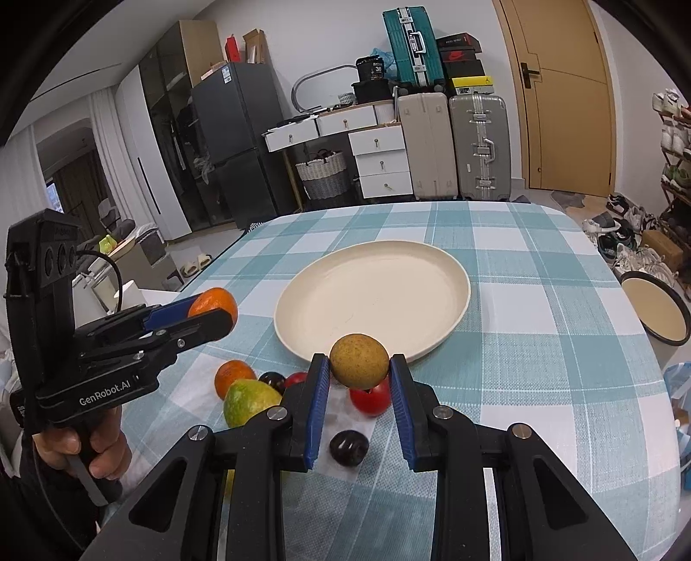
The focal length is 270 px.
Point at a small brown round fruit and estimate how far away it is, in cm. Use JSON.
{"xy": [358, 357], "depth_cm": 11.3}
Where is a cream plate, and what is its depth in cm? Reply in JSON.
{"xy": [404, 294], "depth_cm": 27.7}
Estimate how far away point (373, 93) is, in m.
1.401
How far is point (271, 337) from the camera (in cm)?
27.5
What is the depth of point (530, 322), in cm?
21.0
